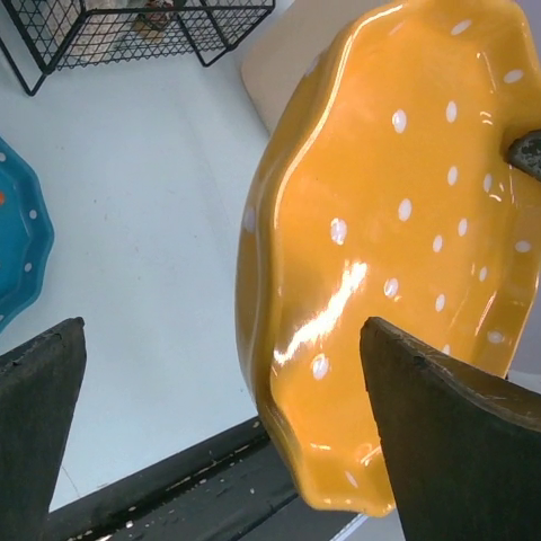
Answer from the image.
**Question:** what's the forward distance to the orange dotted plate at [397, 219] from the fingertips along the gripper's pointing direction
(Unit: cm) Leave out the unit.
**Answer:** 4.7

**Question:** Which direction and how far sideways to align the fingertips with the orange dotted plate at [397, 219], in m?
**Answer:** right 0.064

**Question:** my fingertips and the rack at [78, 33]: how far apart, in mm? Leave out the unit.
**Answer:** 317

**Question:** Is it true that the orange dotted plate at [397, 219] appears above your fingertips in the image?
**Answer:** yes

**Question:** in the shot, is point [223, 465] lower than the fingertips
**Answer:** yes

